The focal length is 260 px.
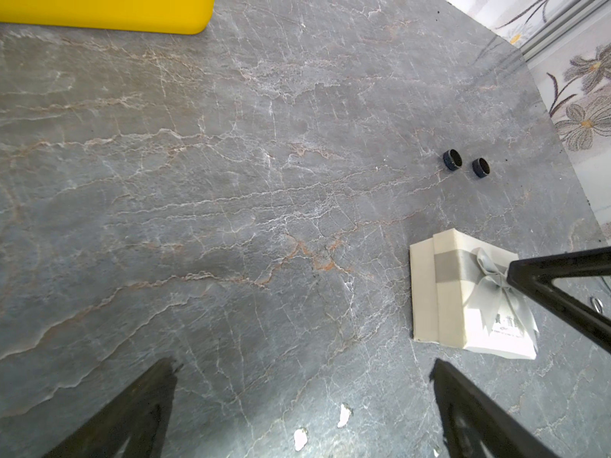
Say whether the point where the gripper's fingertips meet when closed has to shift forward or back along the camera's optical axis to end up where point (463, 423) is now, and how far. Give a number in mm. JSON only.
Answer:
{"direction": "back", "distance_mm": 19}

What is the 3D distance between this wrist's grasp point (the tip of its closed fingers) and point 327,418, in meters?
0.074

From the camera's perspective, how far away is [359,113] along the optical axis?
238 mm

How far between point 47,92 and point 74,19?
42mm

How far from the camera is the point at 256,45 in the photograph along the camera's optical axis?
0.662 ft

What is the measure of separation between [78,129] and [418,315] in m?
0.238

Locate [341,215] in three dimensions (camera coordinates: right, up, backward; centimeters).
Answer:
(2.7, 1.0, -19.4)

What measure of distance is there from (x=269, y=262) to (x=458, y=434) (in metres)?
0.111

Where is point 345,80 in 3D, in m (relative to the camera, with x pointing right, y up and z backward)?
(0.038, 0.132, -0.243)

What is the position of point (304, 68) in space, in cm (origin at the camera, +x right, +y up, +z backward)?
(0.0, 13.0, -22.1)

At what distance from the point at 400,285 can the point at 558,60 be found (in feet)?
2.389

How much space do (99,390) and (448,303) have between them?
0.639 ft

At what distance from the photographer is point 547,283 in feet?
0.518

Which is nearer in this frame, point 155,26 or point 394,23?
point 155,26

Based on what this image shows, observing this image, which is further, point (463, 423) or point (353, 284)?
point (353, 284)

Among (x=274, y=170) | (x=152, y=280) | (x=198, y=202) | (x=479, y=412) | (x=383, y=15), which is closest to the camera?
(x=479, y=412)

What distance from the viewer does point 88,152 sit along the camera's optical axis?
12.8 centimetres

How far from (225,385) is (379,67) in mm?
302

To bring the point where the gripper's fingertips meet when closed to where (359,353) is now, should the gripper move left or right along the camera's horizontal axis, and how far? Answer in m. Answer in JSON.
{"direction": "right", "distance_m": 0.036}

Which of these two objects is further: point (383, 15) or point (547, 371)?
point (383, 15)

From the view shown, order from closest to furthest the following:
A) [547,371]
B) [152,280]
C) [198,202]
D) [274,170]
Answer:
[152,280] < [198,202] < [274,170] < [547,371]

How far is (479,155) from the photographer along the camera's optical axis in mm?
329

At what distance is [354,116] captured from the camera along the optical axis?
0.234 meters

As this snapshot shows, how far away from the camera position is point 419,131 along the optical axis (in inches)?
10.96

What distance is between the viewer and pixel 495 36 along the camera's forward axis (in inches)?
19.98

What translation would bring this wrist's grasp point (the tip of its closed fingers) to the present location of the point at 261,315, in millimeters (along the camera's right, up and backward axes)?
(-24, 3, -50)

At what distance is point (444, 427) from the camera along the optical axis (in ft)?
0.284
